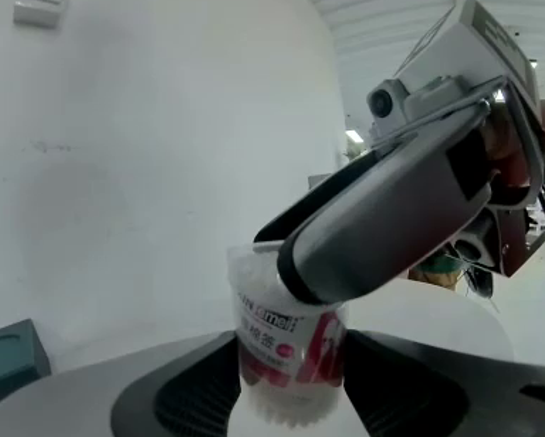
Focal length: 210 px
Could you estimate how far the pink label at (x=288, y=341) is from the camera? 6.9 centimetres
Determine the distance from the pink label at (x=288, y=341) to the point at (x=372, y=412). 4.7 centimetres
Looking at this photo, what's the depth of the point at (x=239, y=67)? 62.0 centimetres
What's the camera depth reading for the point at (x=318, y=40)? 137.0 centimetres
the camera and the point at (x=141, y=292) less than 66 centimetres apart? yes
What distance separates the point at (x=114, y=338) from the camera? 29.0 centimetres
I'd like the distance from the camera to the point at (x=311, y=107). 113.2 centimetres
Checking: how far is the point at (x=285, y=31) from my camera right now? 91.8 centimetres
